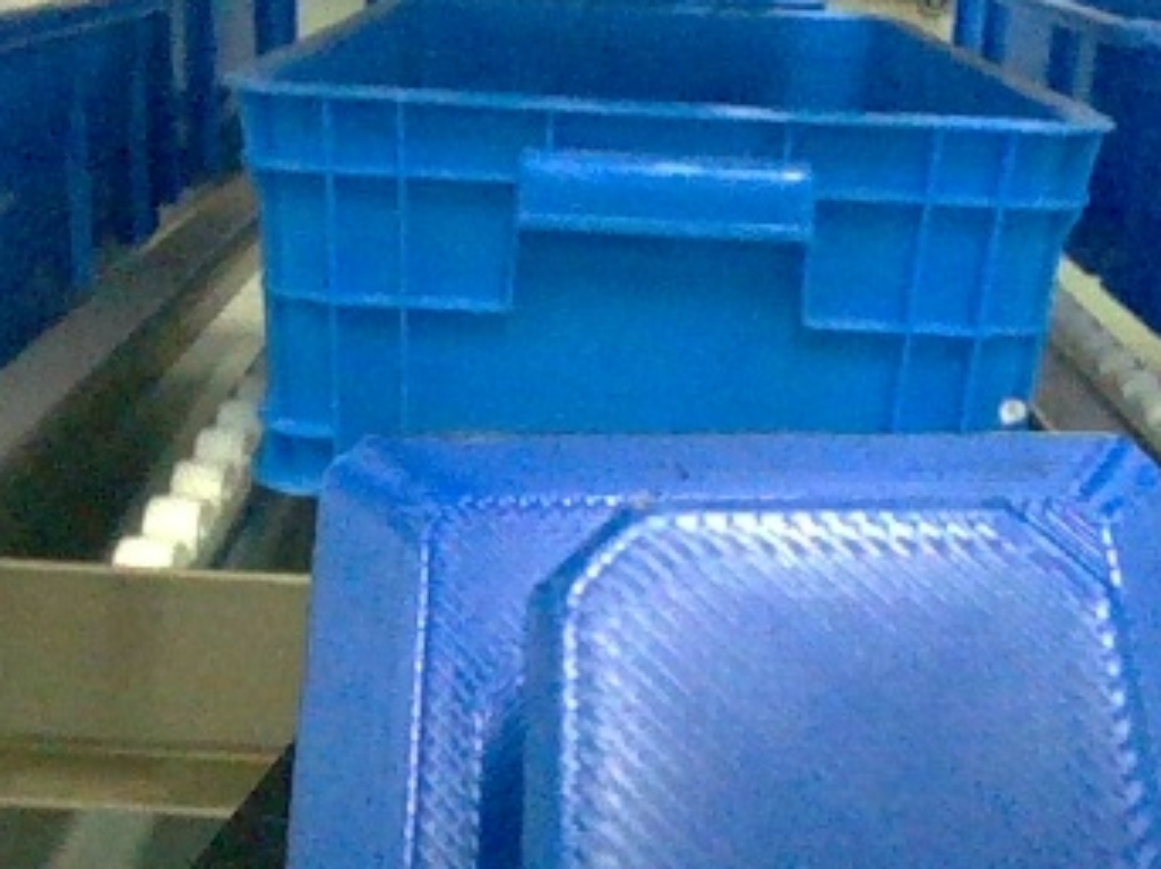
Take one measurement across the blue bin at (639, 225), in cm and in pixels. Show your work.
Real span ≈ 29.3 cm
Edge pixels: (265, 249), (1082, 198)
Span in pixels = √((1082 - 265)² + (249 - 198)²) = 819 px
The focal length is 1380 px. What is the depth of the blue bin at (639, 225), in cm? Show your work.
Distance = focal length · real span / span in pixels = 1380 · 29.3 / 819 = 49.4 cm
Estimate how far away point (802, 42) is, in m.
0.865
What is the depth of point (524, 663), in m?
0.060
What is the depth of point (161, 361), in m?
0.706
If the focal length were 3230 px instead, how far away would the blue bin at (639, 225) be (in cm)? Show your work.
Distance = focal length · real span / span in pixels = 3230 · 29.3 / 819 = 115.6 cm
